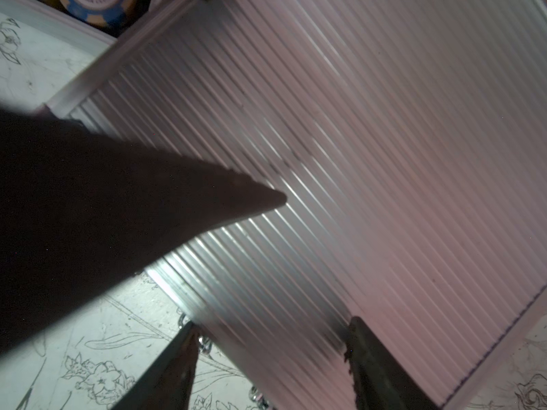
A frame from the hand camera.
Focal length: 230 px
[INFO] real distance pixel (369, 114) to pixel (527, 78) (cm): 8.7
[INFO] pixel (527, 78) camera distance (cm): 11.5
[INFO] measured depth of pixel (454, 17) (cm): 10.8
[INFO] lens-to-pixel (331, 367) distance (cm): 11.2
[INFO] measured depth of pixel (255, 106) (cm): 9.7
